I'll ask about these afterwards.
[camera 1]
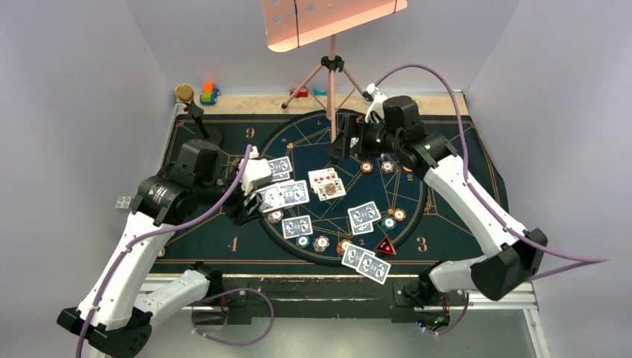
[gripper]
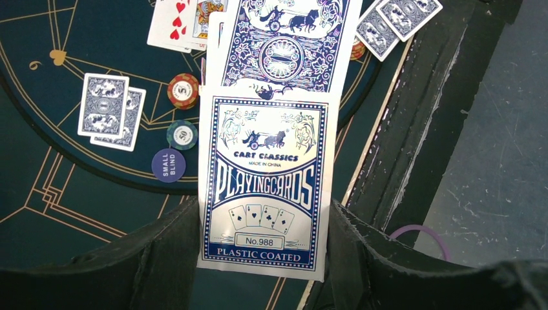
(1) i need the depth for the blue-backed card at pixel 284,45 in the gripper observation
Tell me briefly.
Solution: Close to 0.134 metres.
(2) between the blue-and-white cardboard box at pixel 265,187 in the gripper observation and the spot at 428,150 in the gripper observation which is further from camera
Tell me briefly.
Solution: The spot at 428,150 in the gripper observation, it's more distant.
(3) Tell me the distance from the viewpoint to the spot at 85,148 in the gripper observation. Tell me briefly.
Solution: I'd say 0.383 metres.
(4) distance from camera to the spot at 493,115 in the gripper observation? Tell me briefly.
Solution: Maybe 0.398 metres.
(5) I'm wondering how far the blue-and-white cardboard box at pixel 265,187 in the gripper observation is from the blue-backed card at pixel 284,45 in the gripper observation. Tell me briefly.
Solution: They're about 0.069 metres apart.
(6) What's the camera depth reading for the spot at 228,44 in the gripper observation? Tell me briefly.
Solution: Approximately 0.136 metres.
